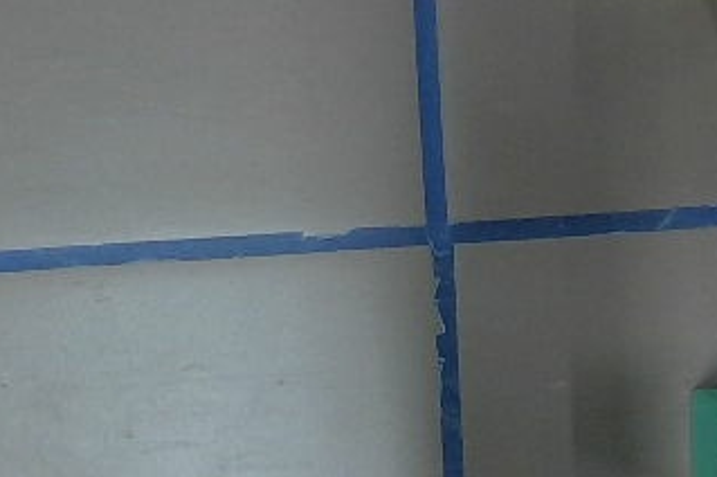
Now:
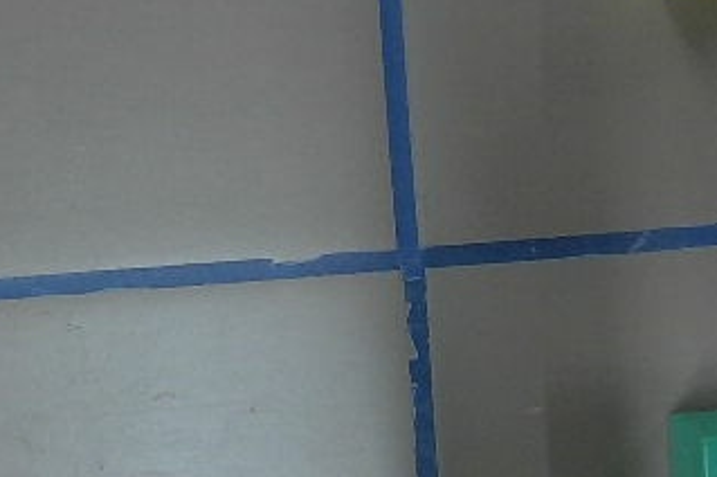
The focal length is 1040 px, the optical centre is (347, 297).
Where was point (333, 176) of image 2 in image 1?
[364, 151]
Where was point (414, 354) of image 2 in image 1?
[441, 329]
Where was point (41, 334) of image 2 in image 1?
[72, 304]
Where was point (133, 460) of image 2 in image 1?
[162, 430]
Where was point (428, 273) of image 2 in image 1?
[456, 248]
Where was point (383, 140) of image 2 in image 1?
[414, 116]
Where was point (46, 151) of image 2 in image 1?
[78, 123]
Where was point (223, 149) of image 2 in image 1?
[255, 123]
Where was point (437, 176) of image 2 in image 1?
[467, 152]
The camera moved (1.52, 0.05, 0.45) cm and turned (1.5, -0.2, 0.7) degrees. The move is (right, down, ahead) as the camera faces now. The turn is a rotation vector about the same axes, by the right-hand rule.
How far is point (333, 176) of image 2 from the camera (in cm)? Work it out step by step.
Match in image 1: (364, 151)
Lens distortion: small
Without the rotation = (364, 151) rotated by (-1.5, 0.2, -0.7) degrees = (366, 178)
Shift in x = 366 - 333 = 33 px
Pixels from centre = 366 - 347 = 19 px
Depth = (focal length × move right - pixels from centre × move ahead) / shift = (1040 × 1.52 - 19 × 0.45) / 33 = (1580.8 - 8.55) / 33 = 1572.25 / 33 = 47.6 cm
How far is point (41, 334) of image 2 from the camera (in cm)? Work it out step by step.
Match in image 1: (72, 304)
Lens distortion: small
Without the rotation = (72, 304) rotated by (-1.5, 0.2, -0.7) degrees = (76, 335)
Shift in x = 76 - 41 = 35 px
Pixels from centre = 76 - 347 = -271 px
Depth = (focal length × move right - pixels from centre × move ahead) / shift = (1040 × 1.52 - (-271) × 0.45) / 35 = (1580.8 - (-121.95)) / 35 = 1702.75 / 35 = 48.6 cm
